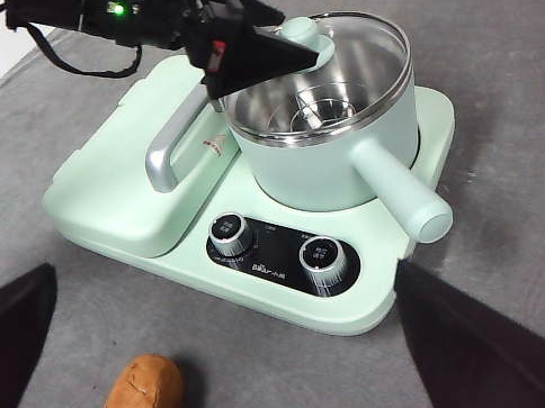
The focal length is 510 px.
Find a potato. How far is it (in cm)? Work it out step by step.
Position in the image: (143, 396)
Opposite edges: (110, 391), (184, 391)
Size in pixels = 184 − 110 = 74 px
True size ≈ 5.7 cm
Distance = focal length × true size / size in pixels = 510 × 5.7 / 74 = 39.3 cm
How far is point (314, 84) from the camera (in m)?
0.439
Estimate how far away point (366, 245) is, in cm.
38.8
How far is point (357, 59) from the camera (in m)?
0.438
